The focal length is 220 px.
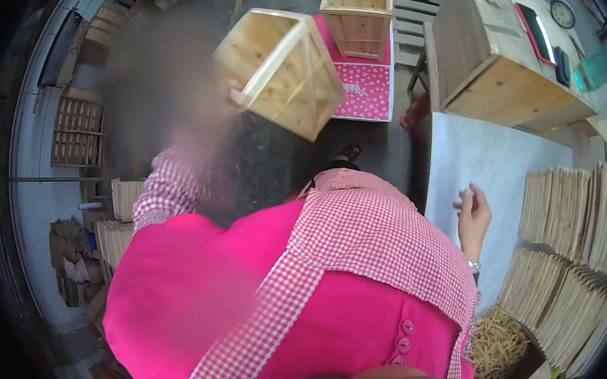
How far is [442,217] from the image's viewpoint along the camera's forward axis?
1.901 ft

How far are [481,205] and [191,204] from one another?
0.523 m

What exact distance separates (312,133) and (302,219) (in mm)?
549

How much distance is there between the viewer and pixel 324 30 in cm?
80.4

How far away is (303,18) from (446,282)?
50.6 centimetres

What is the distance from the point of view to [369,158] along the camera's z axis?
127.3cm

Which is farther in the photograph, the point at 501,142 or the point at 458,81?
the point at 501,142

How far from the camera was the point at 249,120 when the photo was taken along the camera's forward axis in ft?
4.880

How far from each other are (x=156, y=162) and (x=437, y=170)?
0.725 metres

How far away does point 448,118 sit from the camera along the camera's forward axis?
1.814 ft

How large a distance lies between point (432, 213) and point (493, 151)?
12.59 inches

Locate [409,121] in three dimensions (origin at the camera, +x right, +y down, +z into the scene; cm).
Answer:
(60.8, -38.8, 110.6)

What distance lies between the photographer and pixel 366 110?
35.01 inches

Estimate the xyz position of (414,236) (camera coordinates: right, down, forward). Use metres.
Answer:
(0.104, 0.046, 0.183)

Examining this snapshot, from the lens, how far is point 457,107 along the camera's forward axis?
49.9 cm

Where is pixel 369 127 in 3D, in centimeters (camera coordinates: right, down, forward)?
(40.3, -38.1, 126.1)

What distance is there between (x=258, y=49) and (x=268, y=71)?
0.224 meters

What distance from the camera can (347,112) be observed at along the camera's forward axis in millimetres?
909

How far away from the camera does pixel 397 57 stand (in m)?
1.168
